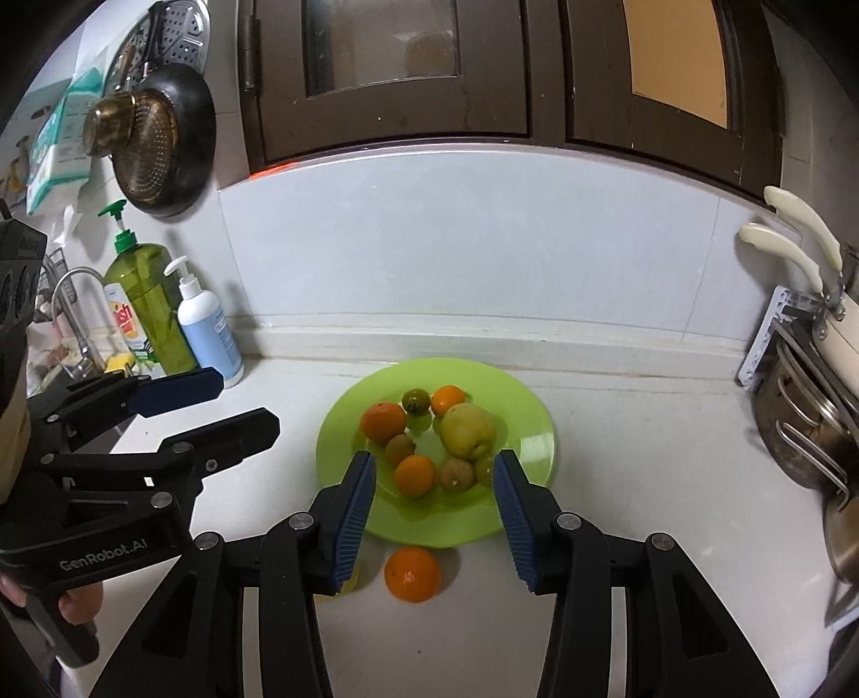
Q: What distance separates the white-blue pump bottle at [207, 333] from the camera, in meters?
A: 0.340 m from the camera.
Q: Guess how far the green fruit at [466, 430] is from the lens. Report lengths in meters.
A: About 0.269 m.
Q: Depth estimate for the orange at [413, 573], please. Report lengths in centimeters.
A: 18.7 cm.
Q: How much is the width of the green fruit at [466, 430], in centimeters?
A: That'd be about 4.6 cm.
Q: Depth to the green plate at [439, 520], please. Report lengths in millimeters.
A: Looks like 241 mm.
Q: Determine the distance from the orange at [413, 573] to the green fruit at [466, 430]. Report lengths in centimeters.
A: They're about 12.3 cm apart.
